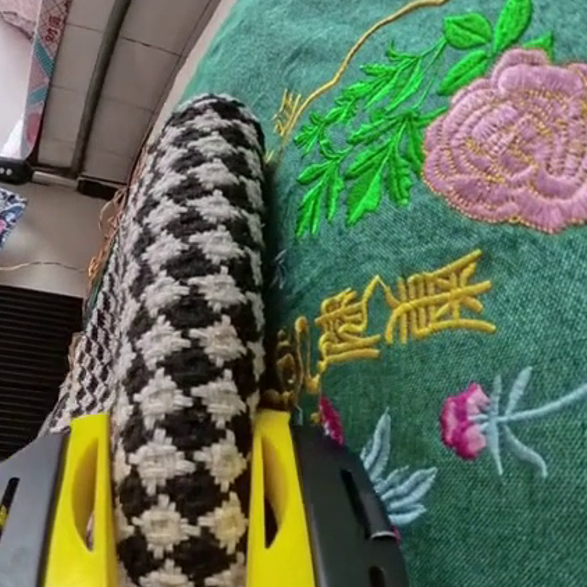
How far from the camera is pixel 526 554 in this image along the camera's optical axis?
0.077 meters

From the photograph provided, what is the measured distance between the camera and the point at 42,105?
120.3 centimetres

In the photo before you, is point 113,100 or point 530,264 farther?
point 113,100

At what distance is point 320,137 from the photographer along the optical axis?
21.3 cm

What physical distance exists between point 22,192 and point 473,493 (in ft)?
5.974

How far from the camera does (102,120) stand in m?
1.328

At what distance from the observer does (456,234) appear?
13.0 centimetres

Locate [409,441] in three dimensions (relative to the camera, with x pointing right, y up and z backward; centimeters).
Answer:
(3.9, -4.4, -11.8)

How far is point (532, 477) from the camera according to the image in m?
0.085

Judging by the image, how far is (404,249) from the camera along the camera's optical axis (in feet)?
0.479

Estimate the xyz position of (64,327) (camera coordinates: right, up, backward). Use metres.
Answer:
(-0.790, -0.081, -1.222)

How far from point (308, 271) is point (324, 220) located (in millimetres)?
25

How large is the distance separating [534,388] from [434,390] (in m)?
0.032

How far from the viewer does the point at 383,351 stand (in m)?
0.139

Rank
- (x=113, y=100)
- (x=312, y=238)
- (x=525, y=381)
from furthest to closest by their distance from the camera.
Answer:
(x=113, y=100)
(x=312, y=238)
(x=525, y=381)

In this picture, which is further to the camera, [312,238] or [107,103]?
[107,103]

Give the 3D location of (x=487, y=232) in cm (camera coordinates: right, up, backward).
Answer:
(6.1, 2.2, -12.1)

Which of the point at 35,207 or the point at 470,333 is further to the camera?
the point at 35,207

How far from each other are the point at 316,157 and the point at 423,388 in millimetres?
136

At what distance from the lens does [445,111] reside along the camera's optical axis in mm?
148

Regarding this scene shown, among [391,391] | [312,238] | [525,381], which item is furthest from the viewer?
[312,238]

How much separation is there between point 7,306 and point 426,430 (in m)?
1.436

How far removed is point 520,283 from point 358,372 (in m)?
0.064
